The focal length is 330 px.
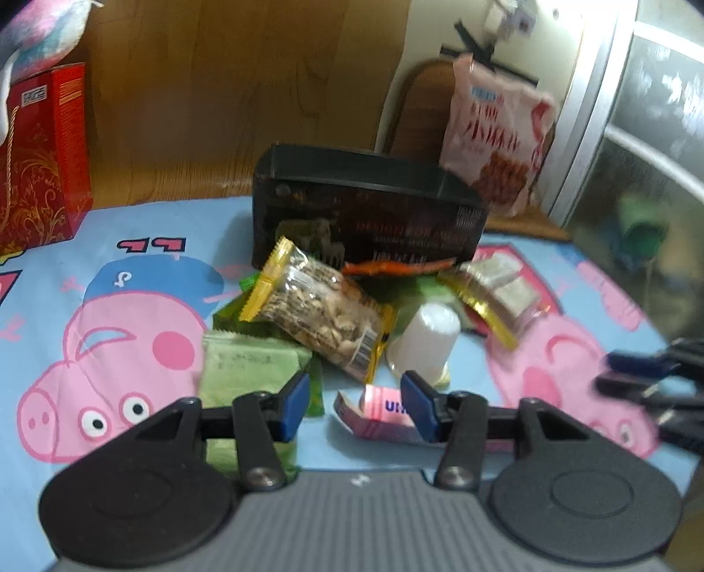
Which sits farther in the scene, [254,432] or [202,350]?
[202,350]

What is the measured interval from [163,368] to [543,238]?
1.765 feet

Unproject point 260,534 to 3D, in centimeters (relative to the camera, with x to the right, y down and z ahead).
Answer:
(-1.7, 4.0, 4.4)

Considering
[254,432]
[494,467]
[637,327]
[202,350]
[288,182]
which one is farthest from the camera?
[637,327]

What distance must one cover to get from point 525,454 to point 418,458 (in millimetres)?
114

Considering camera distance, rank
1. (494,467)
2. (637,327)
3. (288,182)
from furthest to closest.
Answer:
1. (637,327)
2. (288,182)
3. (494,467)

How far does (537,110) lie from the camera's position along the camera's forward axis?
1.344 ft

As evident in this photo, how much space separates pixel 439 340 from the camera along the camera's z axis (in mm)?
196

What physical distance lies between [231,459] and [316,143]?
415 mm

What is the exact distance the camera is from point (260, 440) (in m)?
0.072

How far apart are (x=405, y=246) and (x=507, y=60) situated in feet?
1.460

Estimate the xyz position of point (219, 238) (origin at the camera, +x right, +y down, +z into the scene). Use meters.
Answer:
(-0.137, -0.062, 0.296)

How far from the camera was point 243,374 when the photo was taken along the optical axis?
6.50 inches

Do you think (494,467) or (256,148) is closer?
(494,467)

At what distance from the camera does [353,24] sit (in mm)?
299

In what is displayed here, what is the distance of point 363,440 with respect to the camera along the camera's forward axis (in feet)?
0.571

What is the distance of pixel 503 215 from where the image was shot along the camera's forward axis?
1.579ft

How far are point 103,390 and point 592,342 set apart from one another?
0.431 metres

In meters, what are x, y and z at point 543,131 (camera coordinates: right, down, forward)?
(0.312, -0.289, 0.437)

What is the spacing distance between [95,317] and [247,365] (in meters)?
0.143

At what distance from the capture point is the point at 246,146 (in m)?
0.385

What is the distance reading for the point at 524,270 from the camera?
0.366 metres
